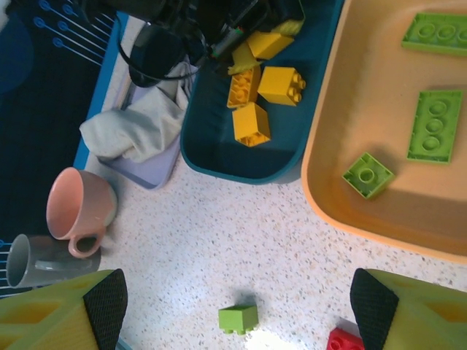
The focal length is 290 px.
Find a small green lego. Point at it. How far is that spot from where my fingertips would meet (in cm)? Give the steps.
Where the fingertips would meet: pixel (238, 283), depth ≈ 9.3 cm
Small green lego: pixel (238, 319), depth ≈ 29.5 cm
Ahead = object depth - fingertip depth = 29.5 - 9.3 = 20.2 cm
Right of the fingertips ≈ 0.3 cm
Down from the fingertips ≈ 11.2 cm
Distance = sqrt(ahead^2 + right^2 + down^2) = sqrt(20.2^2 + 0.3^2 + 11.2^2) = 23.1 cm
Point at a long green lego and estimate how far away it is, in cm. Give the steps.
Position in the image: (438, 109)
Edges: (428, 161), (442, 90)
Apparent size = sqrt((442 - 428)^2 + (161 - 90)^2) = 72 px
Physical size ≈ 6.4 cm
Depth = focal length * physical size / apparent size = 290 * 6.4 / 72 = 25.8 cm
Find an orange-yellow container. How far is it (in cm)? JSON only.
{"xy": [375, 79], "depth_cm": 28.9}
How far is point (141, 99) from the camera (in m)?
0.491
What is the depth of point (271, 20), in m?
0.243
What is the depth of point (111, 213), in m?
0.483
